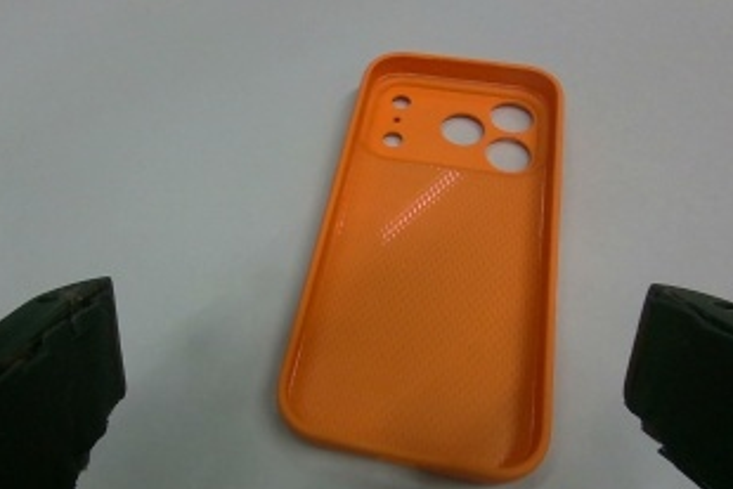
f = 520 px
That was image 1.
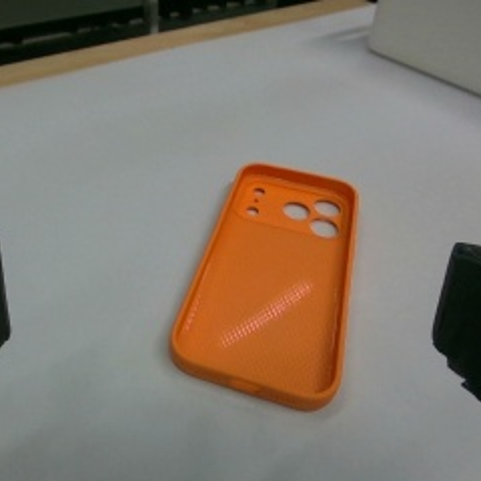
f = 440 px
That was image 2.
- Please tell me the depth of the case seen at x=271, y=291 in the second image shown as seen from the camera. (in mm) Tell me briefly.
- The depth is 224 mm.
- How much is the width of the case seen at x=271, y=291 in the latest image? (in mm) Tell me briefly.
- Around 76 mm, I'd say.
